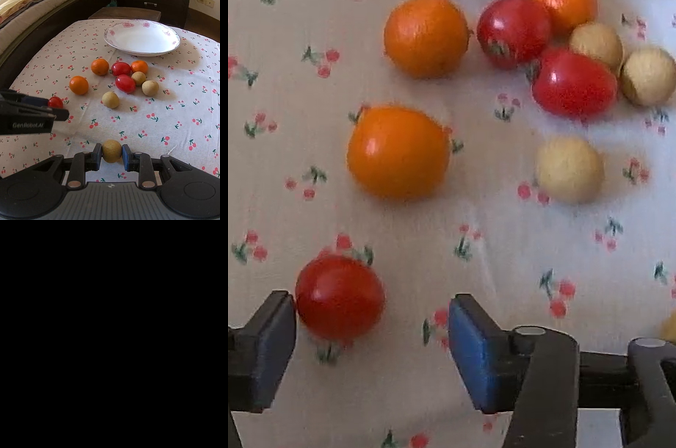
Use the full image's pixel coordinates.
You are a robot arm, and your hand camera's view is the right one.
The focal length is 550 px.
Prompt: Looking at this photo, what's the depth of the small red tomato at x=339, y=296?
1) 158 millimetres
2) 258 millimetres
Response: 1) 158 millimetres

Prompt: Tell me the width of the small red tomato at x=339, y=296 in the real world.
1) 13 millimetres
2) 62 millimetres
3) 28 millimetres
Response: 3) 28 millimetres

